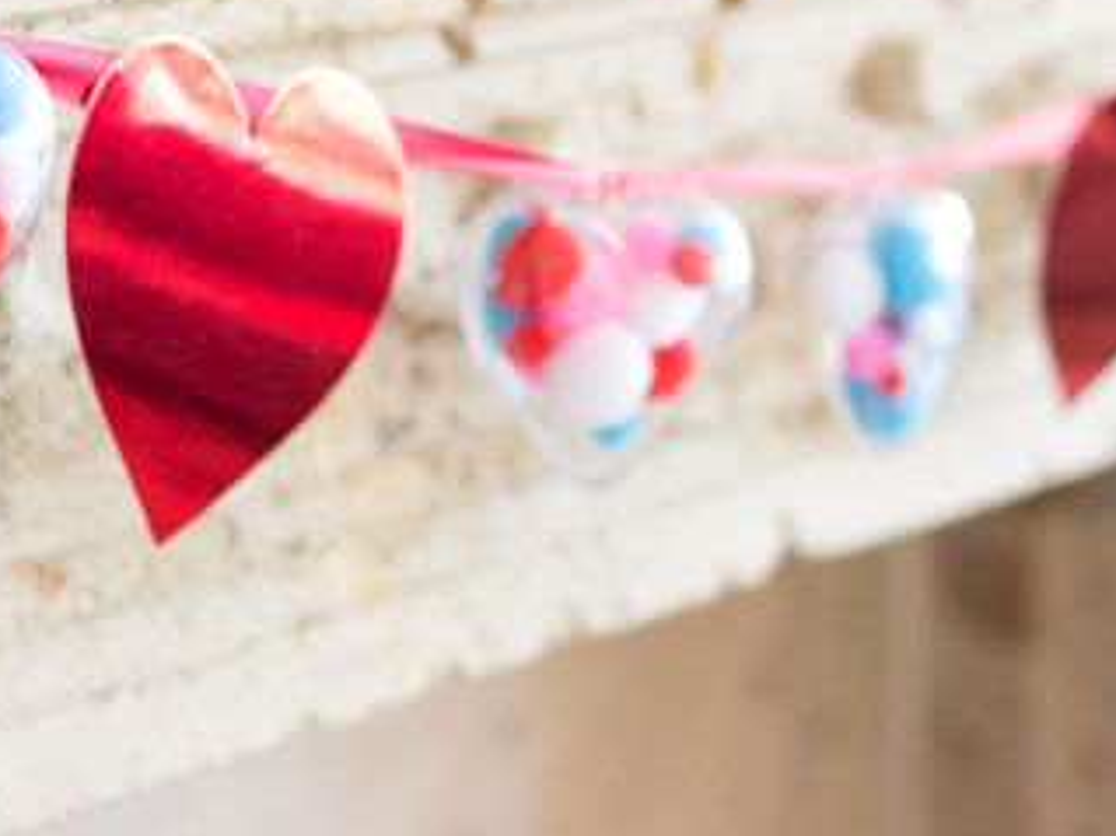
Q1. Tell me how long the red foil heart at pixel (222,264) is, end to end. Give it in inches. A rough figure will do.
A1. 4

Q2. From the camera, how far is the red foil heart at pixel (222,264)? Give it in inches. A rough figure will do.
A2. 28

